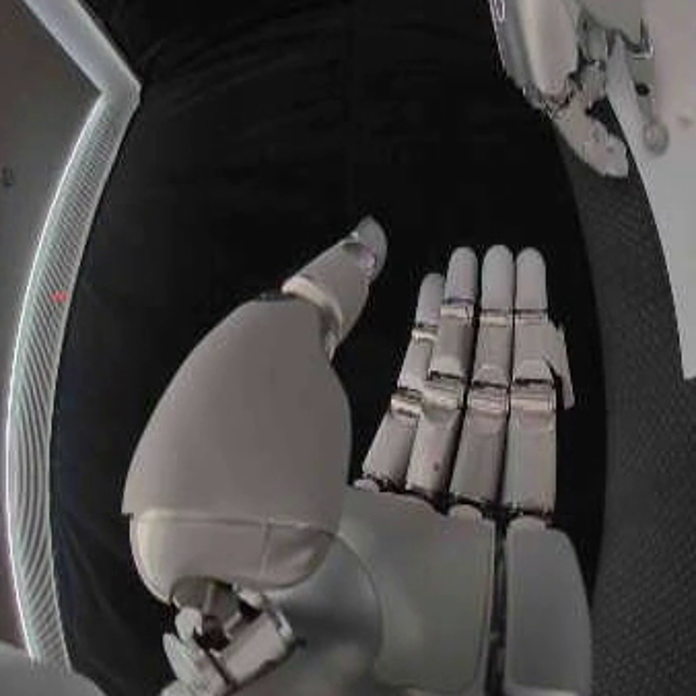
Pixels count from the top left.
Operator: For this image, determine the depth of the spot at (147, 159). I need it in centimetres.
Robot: Approx. 87.6 cm
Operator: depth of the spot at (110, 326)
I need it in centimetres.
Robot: Approx. 77.8 cm
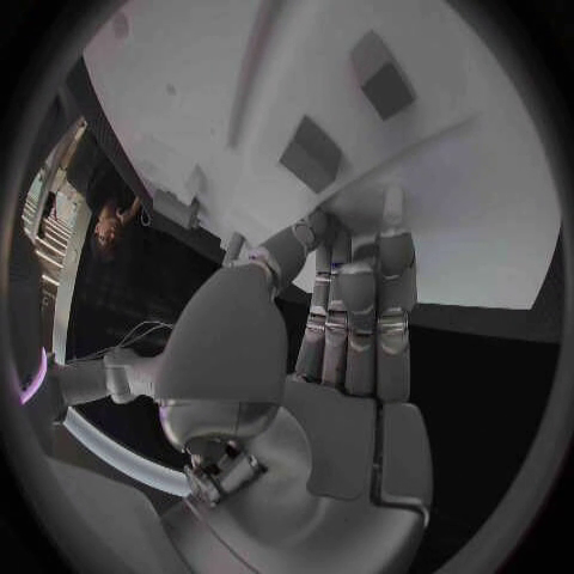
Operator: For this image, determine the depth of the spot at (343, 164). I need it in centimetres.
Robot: Approx. 6.4 cm
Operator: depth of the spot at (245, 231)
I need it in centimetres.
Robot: Approx. 16.8 cm
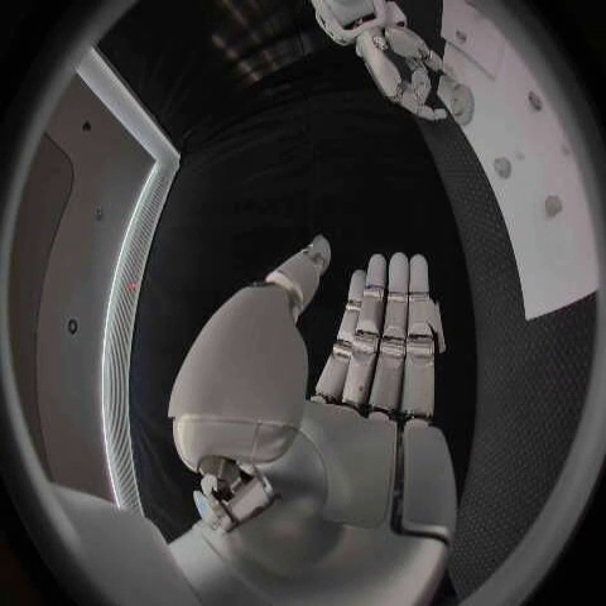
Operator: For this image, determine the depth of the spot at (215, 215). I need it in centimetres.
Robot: Approx. 78.0 cm
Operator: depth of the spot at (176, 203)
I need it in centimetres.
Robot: Approx. 95.3 cm
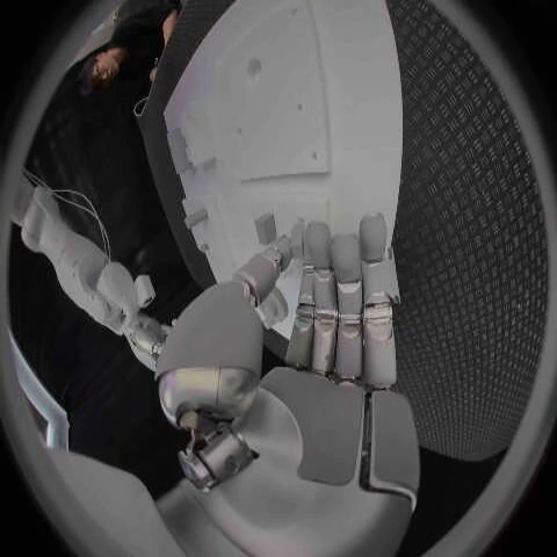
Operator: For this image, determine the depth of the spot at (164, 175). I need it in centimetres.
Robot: Approx. 33.9 cm
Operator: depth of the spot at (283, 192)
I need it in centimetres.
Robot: Approx. 13.8 cm
